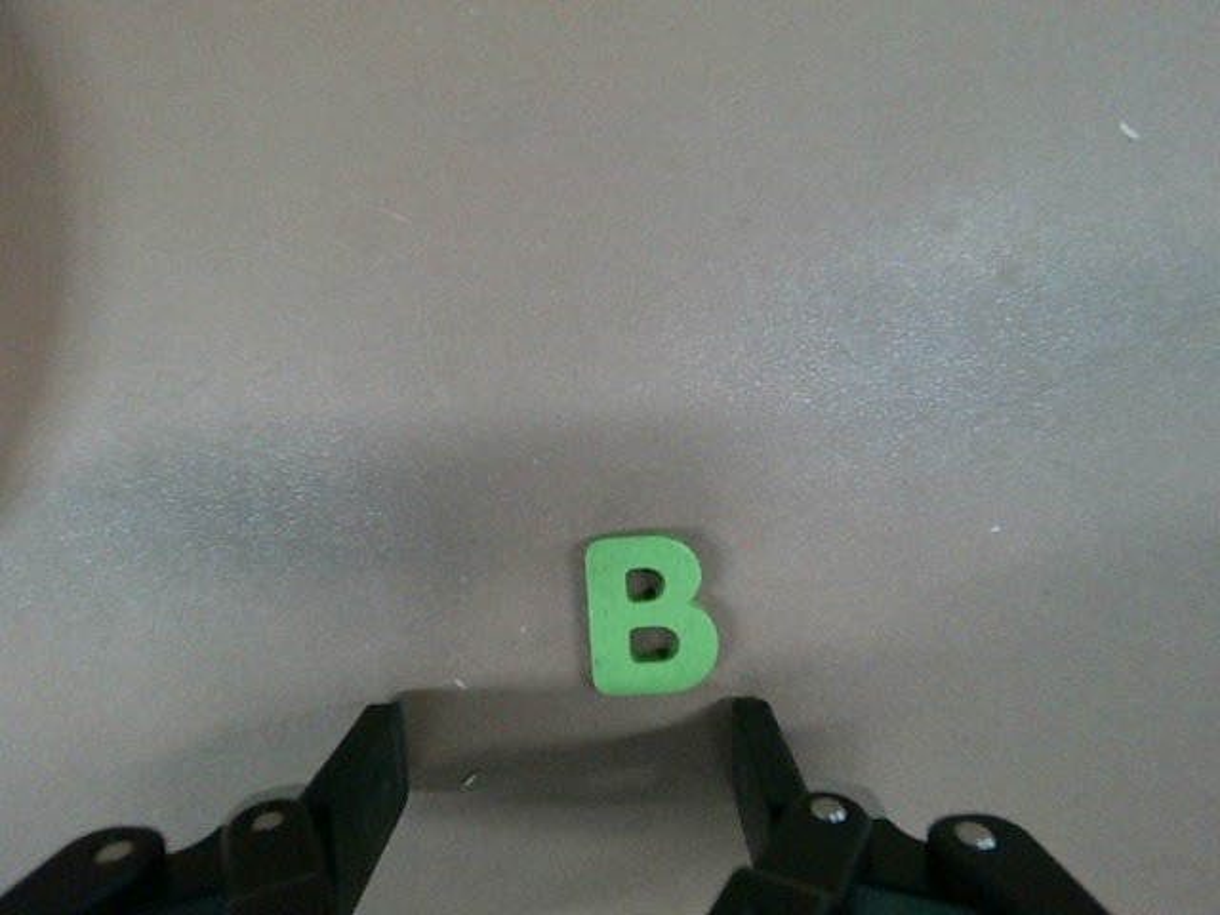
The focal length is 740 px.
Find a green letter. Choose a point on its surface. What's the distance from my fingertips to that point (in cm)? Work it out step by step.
Where the fingertips would meet: pixel (566, 729), depth ≈ 16.4 cm
Green letter: pixel (641, 580), depth ≈ 14.8 cm
Ahead = object depth − fingertip depth = 14.8 − 16.4 = -1.6 cm
Right of the fingertips ≈ 1.6 cm
Down from the fingertips ≈ -3.6 cm
Total distance = √(ahead² + right² + down²) = √((-1.6)² + 1.6² + (-3.6)²) = 4.3 cm
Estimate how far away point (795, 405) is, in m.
0.147
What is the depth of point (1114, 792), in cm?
14.6
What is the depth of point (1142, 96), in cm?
14.2
